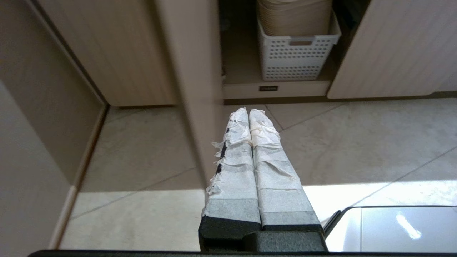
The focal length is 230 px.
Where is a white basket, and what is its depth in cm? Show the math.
Pixel: (292, 58)
Opposite edges: (260, 51), (333, 45)
Size in the image = sqrt((333 - 260)^2 + (51 - 45)^2) = 73 px
Real size: about 24.8 cm
Depth = focal length * real size / size in the image = 230 * 24.8 / 73 = 78.1 cm
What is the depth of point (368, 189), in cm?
75.0
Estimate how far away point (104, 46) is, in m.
0.691
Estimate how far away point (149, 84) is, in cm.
82.5
